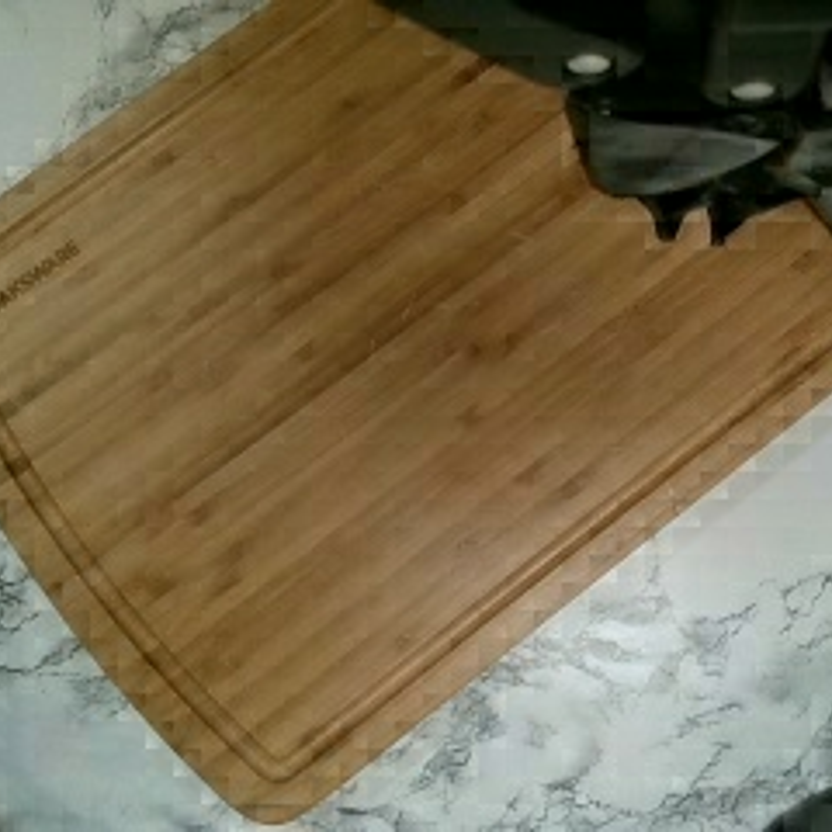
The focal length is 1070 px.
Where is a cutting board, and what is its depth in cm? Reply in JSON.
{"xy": [365, 400], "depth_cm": 46.2}
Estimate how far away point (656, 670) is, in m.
0.458
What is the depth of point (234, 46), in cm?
49.7
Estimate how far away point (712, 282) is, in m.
0.466
